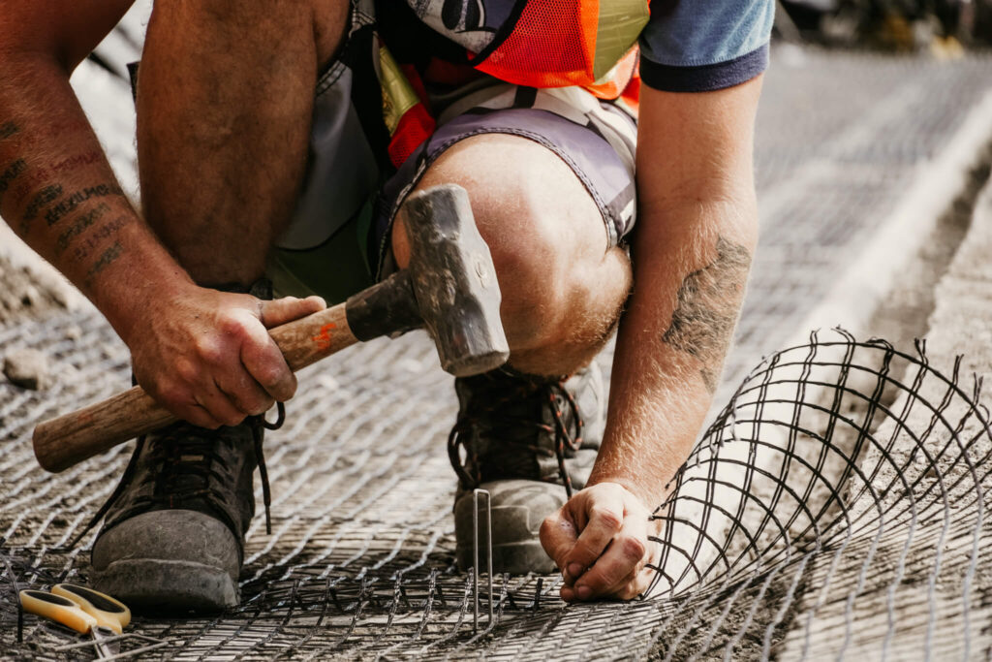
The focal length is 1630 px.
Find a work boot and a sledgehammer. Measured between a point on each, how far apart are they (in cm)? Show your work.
Work boot: pixel (184, 511), depth ~ 127.7 cm
Sledgehammer: pixel (367, 316), depth ~ 116.9 cm
Offset across the image ~ 21.5 cm
Depth offset = 127.7 - 116.9 = 10.8 cm
Distance = sqrt(offset across the image**2 + depth offset**2) = sqrt(21.5**2 + 10.8**2) = 24.1 cm
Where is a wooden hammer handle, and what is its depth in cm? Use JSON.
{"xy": [150, 414], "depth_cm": 123.6}
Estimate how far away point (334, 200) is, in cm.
141.7
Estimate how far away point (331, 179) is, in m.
1.403
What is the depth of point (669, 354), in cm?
128.2
